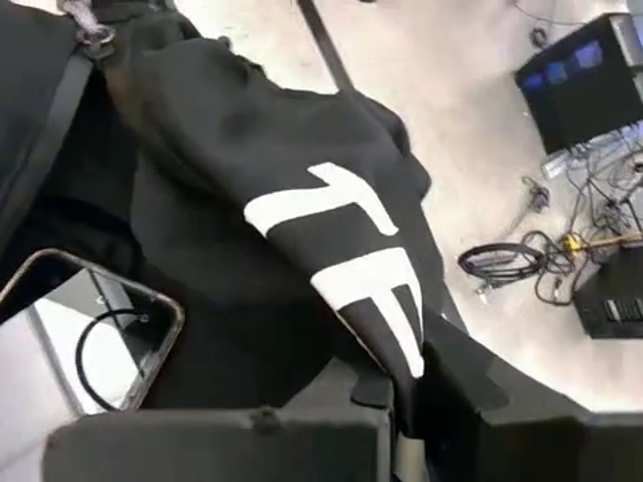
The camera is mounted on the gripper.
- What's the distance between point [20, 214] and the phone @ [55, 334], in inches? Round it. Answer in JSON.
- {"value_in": 2}
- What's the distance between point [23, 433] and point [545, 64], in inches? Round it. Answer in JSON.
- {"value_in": 96}
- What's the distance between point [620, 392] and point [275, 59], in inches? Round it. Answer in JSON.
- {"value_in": 93}
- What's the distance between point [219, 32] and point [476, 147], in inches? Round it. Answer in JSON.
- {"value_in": 46}
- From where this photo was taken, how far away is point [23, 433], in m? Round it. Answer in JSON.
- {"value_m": 0.21}
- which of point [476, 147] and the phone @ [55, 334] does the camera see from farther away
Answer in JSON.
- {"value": "point [476, 147]"}
